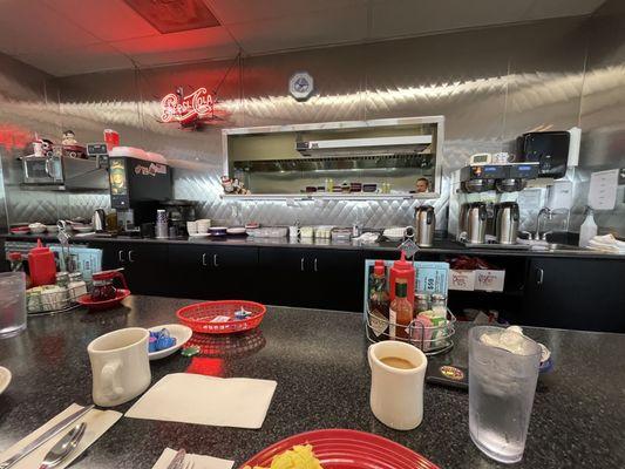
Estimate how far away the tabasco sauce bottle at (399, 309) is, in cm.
79.9
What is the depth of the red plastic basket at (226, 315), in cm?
99.5
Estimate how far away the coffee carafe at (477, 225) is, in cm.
227.3
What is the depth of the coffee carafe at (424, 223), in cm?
239.8
